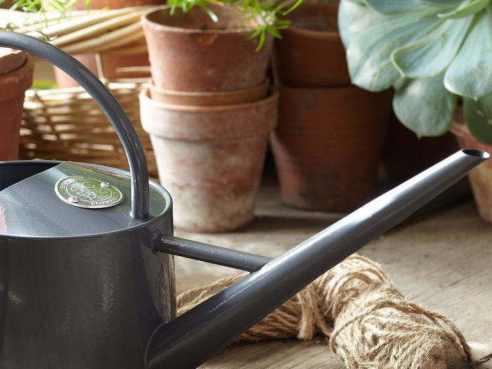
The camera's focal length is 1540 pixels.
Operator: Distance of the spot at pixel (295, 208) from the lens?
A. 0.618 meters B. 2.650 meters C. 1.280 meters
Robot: C.
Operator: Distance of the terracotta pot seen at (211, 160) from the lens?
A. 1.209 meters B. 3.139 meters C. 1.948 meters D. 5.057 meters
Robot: A.
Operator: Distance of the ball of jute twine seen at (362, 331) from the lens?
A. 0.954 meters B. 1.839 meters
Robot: A.
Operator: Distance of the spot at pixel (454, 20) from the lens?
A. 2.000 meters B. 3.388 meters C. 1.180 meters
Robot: C.
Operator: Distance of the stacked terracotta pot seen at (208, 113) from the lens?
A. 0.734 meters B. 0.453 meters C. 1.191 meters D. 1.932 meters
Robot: C.
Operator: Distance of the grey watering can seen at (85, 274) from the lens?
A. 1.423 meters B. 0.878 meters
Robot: B.
